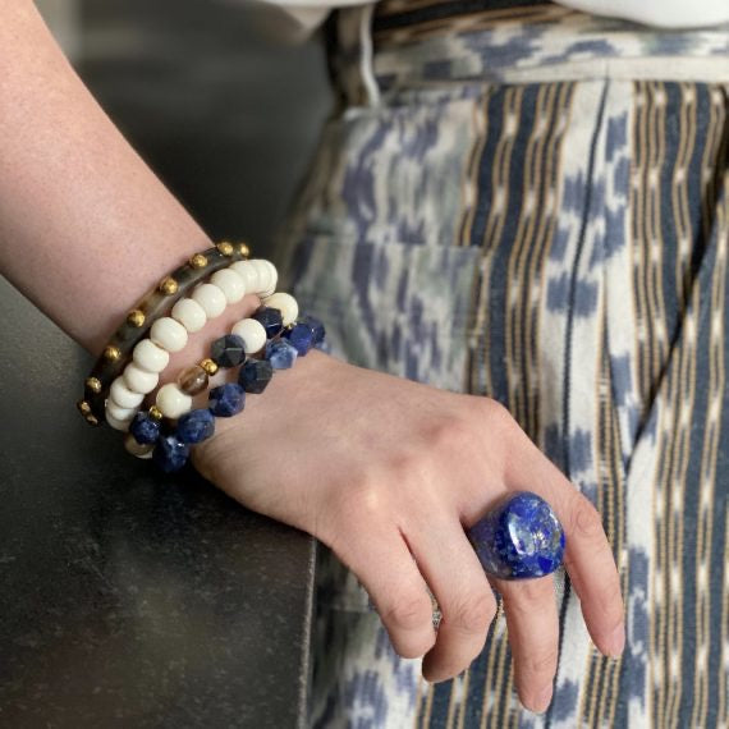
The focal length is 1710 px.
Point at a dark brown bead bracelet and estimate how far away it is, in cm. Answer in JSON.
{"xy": [146, 321], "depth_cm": 50.0}
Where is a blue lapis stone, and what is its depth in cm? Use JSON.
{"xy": [519, 537], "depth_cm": 48.2}
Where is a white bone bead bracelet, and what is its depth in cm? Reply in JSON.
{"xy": [193, 322], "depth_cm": 49.9}
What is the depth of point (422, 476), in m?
0.494
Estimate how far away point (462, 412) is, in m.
0.514
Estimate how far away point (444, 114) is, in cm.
66.2
